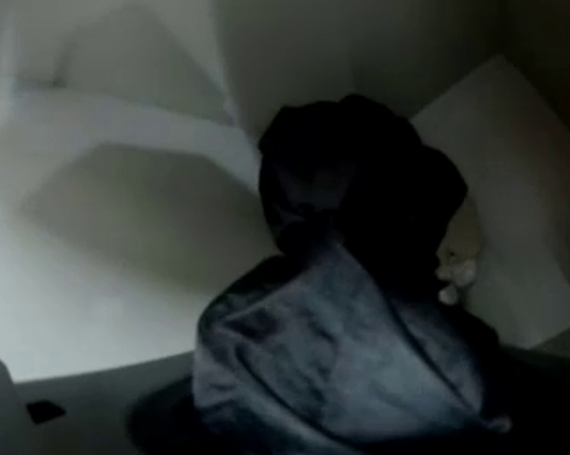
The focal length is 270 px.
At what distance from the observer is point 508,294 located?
0.710ft

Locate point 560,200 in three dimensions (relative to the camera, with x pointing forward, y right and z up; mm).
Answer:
(170, 264, 22)

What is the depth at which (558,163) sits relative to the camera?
166 millimetres

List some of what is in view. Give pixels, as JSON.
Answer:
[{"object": "folded umbrella", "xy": [338, 360]}]

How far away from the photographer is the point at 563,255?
173 mm

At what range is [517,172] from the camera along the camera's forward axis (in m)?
0.196

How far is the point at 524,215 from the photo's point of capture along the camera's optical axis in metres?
0.197

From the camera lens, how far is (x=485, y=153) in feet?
0.708

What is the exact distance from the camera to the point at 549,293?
0.186 meters

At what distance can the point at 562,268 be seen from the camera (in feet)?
0.576
